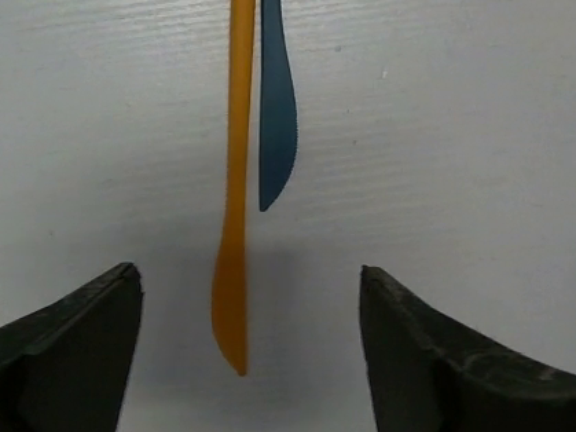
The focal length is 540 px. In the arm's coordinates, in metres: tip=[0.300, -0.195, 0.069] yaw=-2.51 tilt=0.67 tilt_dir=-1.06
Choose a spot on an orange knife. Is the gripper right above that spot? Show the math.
Orange knife: pixel (238, 157)
Going straight down, the gripper lands at: (239, 225)
Error right in the picture: about 0.000 m
Error up in the picture: about 0.026 m
Picture right, in the arm's axes = (cos(yaw), sin(yaw)) = (cos(-2.51), sin(-2.51)) = (-0.807, -0.590)
Picture up, in the arm's axes = (-sin(yaw), cos(yaw)) = (0.590, -0.807)
Move = error right * picture right + error up * picture up = 0.000 * (-0.807, -0.590) + 0.026 * (0.590, -0.807) = (0.015, -0.021) m
Target = tip + move = (0.300, -0.195) + (0.015, -0.021) = (0.315, -0.216) m
Distance to move = sqrt(0.015^2 + (-0.021)^2) = 0.026 m
Lined up (within 0.02 m)? 0.026 >= 0.02, so no
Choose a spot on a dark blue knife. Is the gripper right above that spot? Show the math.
Dark blue knife: pixel (274, 88)
Going straight down, the gripper lands at: (239, 225)
Error right in the picture: about 0.013 m
Error up in the picture: about 0.051 m
Picture right, in the arm's axes = (cos(yaw), sin(yaw)) = (cos(-2.51), sin(-2.51)) = (-0.807, -0.590)
Picture up, in the arm's axes = (-sin(yaw), cos(yaw)) = (0.590, -0.807)
Move = error right * picture right + error up * picture up = 0.013 * (-0.807, -0.590) + 0.051 * (0.590, -0.807) = (0.020, -0.049) m
Target = tip + move = (0.300, -0.195) + (0.020, -0.049) = (0.320, -0.244) m
Distance to move = sqrt(0.020^2 + (-0.049)^2) = 0.053 m
Lined up (within 0.02 m)? 0.053 >= 0.02, so no
